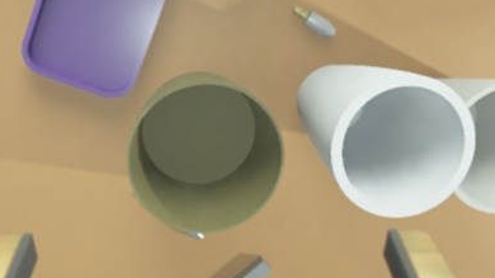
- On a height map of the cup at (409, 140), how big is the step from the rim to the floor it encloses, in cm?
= 10.4
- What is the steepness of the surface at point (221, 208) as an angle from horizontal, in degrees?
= 86
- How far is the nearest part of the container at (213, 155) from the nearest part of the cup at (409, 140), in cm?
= 1.7
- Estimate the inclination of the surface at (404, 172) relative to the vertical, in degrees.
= 4
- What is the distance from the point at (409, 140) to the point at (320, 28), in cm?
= 8.9
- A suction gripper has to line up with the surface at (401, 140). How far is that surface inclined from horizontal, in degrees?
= 84
